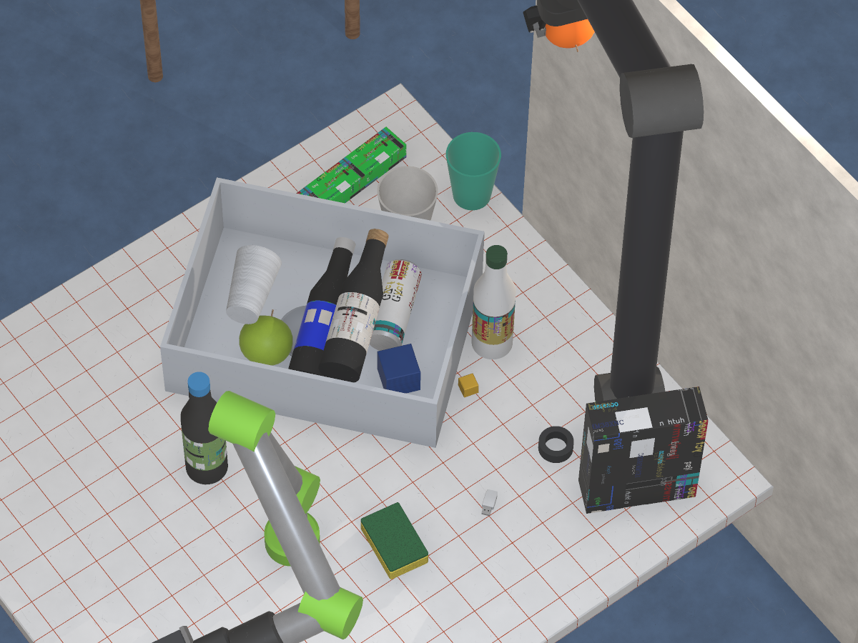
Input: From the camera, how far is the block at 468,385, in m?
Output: 4.55
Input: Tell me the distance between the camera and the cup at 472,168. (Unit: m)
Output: 4.75
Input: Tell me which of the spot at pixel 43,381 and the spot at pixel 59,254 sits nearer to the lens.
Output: spot at pixel 43,381
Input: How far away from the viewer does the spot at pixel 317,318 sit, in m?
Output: 4.53
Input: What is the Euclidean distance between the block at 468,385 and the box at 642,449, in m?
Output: 0.33
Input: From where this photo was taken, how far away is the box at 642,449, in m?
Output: 4.34
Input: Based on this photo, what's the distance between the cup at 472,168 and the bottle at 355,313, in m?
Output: 0.38
